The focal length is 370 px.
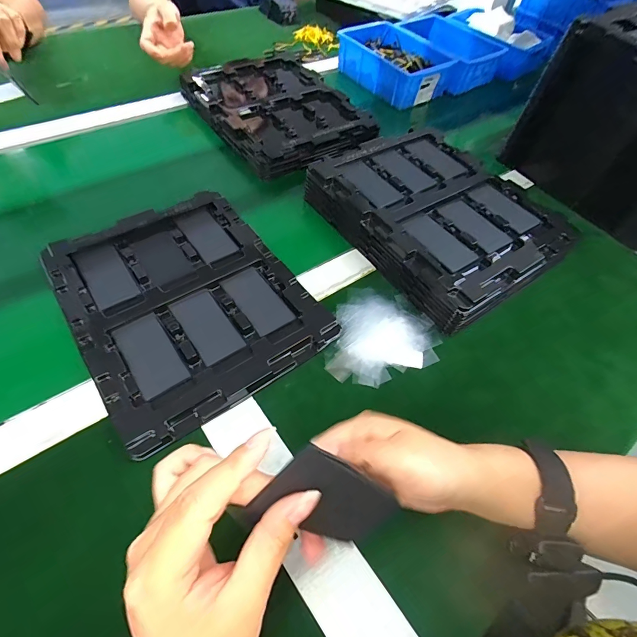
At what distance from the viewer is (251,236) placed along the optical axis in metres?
0.449

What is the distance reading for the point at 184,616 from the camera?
15.0 cm

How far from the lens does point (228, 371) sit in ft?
1.120

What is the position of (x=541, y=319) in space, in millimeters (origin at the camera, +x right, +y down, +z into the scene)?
(256, 2, 422)

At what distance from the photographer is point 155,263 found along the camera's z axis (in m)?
0.418

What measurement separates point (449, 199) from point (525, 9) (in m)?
0.724

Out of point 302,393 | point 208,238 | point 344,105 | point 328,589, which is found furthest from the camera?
point 344,105

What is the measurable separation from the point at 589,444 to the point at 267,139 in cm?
53.5

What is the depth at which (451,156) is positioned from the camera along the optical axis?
0.510 metres

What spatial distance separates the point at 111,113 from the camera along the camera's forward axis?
0.603 metres

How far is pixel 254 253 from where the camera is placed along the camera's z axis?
431 mm

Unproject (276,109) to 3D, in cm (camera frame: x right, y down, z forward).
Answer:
(-6.7, -33.3, 58.9)

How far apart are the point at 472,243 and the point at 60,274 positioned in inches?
17.72

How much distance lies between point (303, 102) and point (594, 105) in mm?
431

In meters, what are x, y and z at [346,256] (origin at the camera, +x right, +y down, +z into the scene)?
(0.034, -0.078, 0.460)

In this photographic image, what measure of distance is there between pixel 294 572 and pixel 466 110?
101.4cm

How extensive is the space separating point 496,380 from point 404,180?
0.270 m

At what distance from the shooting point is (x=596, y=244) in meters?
0.482

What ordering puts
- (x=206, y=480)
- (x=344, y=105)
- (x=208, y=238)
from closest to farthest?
(x=206, y=480)
(x=208, y=238)
(x=344, y=105)

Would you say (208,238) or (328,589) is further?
(208,238)

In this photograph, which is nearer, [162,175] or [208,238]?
[208,238]

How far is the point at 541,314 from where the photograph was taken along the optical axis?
0.424 m

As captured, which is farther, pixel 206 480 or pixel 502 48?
pixel 502 48
